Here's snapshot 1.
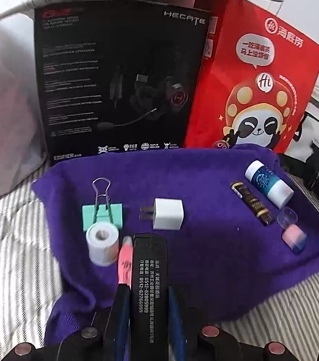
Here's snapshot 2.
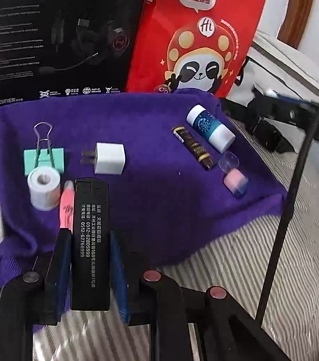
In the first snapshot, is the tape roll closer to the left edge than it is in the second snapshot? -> no
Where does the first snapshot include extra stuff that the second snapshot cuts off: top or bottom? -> top
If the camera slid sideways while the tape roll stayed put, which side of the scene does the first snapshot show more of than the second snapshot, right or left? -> left
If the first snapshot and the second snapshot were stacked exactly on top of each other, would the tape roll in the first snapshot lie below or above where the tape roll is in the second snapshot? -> below
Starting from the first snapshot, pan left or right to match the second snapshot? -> right
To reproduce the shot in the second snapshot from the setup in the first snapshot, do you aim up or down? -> down
